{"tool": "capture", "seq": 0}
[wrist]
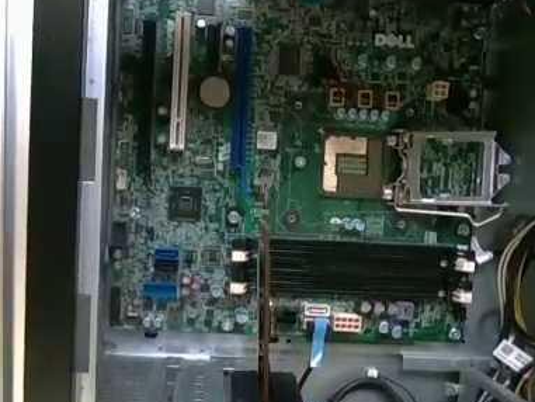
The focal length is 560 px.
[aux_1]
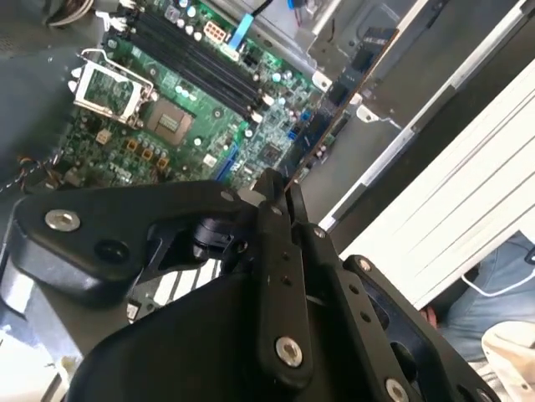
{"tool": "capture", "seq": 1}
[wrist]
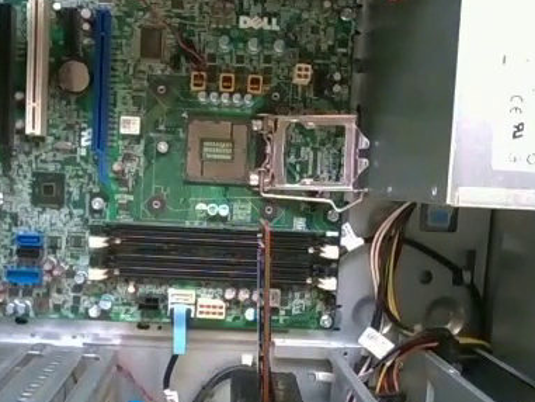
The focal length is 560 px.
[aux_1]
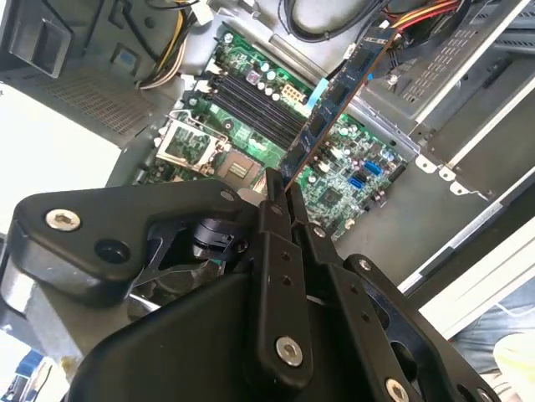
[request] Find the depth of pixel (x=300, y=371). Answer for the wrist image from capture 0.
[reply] around 388 millimetres
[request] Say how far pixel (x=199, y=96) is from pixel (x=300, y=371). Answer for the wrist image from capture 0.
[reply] around 202 millimetres
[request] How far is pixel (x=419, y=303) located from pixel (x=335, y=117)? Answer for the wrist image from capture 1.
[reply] around 147 millimetres
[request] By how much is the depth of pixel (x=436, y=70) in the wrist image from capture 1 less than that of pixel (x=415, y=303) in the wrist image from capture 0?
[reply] 126 millimetres
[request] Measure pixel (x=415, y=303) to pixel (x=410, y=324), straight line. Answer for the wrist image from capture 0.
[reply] around 14 millimetres
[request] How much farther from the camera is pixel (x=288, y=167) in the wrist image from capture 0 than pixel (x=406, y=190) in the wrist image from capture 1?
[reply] 90 millimetres
